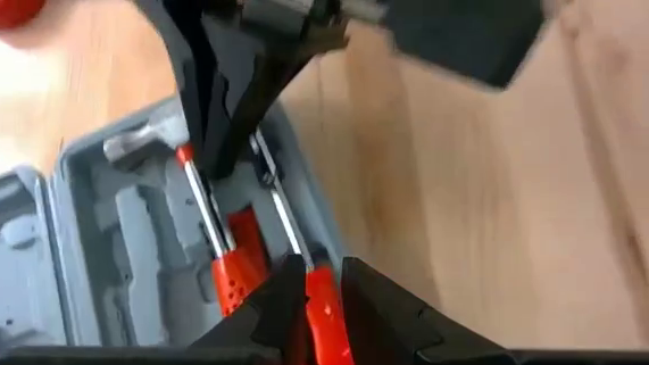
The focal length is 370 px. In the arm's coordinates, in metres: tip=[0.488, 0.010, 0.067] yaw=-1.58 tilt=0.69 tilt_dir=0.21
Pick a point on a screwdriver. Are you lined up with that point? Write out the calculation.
Screwdriver: pixel (324, 312)
Going straight down, the gripper lands at: (332, 287)
Gap right in the picture ≈ -0.004 m
Gap up in the picture ≈ -0.010 m
Picture right, in the arm's axes = (cos(yaw), sin(yaw)) = (cos(-1.58), sin(-1.58)) = (-0.009, -1.000)
Picture up, in the arm's axes = (-sin(yaw), cos(yaw)) = (1.000, -0.009)
Move = gap right × picture right + gap up × picture up = -0.004 × (-0.009, -1.000) + (-0.010) × (1.000, -0.009) = (-0.010, 0.004) m
Goal = tip + move = (0.488, 0.010) + (-0.010, 0.004) = (0.478, 0.014) m
Distance to move = √((-0.010)² + 0.004²) = 0.011 m
Lined up (within 0.02 m)? 0.011 < 0.02, so yes
